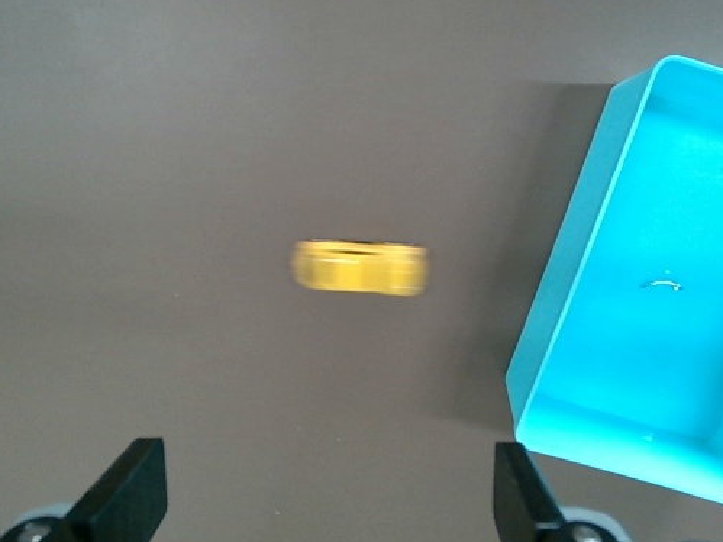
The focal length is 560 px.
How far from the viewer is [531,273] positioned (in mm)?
527

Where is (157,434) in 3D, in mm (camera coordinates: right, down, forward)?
(-212, 169, 590)

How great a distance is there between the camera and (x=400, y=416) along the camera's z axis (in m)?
0.57

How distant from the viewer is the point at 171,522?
0.62 meters

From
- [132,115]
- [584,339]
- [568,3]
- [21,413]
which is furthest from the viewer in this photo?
[21,413]

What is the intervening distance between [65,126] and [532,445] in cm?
50.1

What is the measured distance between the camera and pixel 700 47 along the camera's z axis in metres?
0.47

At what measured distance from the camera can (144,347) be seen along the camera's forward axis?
0.57m

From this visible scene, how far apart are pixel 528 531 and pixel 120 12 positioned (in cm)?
52.6

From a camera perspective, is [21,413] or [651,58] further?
[21,413]

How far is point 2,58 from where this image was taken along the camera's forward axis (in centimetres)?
50.1

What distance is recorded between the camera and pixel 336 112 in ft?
1.64

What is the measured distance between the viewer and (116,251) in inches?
21.33

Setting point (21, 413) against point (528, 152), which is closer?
point (528, 152)

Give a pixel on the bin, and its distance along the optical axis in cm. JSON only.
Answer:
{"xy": [558, 294], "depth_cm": 46.0}

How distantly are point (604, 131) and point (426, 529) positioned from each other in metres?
0.44

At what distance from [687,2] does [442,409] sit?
0.43m

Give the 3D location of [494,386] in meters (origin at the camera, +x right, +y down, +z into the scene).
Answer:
(0.132, 0.114, 0.558)
